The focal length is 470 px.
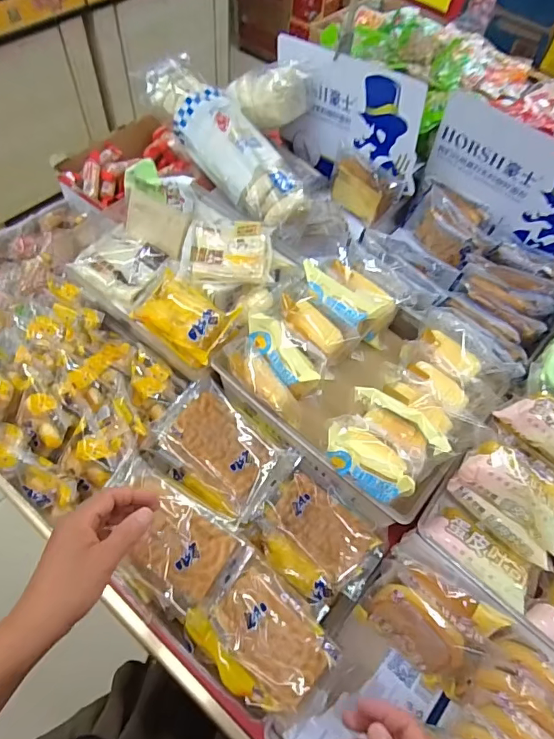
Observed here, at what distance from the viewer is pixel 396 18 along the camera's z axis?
1046 mm

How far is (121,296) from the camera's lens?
67.8cm

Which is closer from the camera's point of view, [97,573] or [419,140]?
[97,573]

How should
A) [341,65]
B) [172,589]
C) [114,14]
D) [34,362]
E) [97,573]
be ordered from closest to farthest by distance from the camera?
[97,573] < [172,589] < [34,362] < [341,65] < [114,14]

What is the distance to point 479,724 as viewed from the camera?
0.47m

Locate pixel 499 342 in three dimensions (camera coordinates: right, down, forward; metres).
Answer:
(0.298, -0.035, 0.631)

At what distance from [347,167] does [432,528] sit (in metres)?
0.58

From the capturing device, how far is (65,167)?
3.033 feet

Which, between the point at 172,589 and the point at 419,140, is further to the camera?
the point at 419,140

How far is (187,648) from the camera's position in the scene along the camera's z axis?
508 mm

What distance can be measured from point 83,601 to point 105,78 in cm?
198.7

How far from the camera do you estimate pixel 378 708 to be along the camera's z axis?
398mm

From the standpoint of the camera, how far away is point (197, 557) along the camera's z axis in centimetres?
51.8

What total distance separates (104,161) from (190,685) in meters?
0.92

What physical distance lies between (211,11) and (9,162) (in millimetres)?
1062

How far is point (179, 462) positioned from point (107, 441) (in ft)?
0.30

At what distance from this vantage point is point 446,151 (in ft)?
2.37

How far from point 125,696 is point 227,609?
19.0 cm

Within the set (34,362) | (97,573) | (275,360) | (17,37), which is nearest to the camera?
(97,573)

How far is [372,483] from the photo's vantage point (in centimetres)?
50.5

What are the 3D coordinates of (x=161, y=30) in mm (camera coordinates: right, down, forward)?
(-459, -1349, 1881)

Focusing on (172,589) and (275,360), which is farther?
(275,360)

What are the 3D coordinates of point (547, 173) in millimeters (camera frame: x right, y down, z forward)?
(370, -268, 647)
